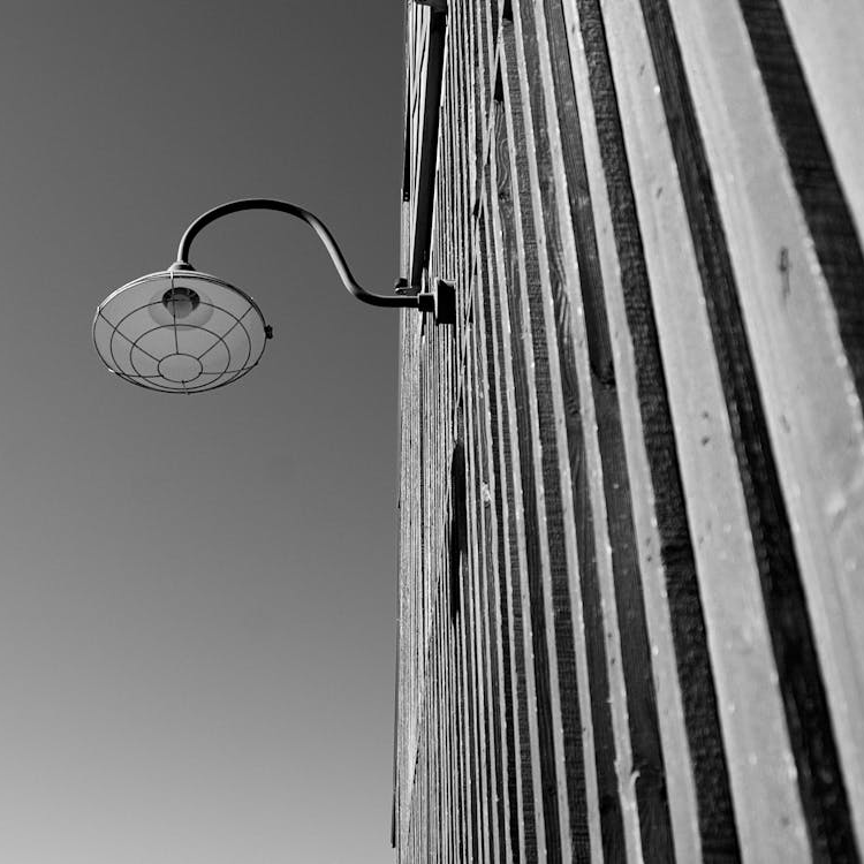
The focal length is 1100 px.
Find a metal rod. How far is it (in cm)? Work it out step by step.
Location: (317, 229)
Opposite edges: (203, 214), (423, 302)
Apparent span = sqrt((423 - 203)**2 + (302 - 214)**2) = 237 px
Actual span ~ 46.7 cm
Distance = focal length * actual span / apparent span = 1100 * 46.7 / 237 = 216.8 cm
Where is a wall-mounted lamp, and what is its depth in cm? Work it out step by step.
Location: (217, 315)
Opposite edges: (96, 341), (448, 283)
Apparent span = sqrt((448 - 96)**2 + (341 - 283)**2) = 357 px
Actual span ~ 70.2 cm
Distance = focal length * actual span / apparent span = 1100 * 70.2 / 357 = 216.3 cm
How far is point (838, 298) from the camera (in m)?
0.672
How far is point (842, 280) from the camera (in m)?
0.674
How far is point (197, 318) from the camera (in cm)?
214.9
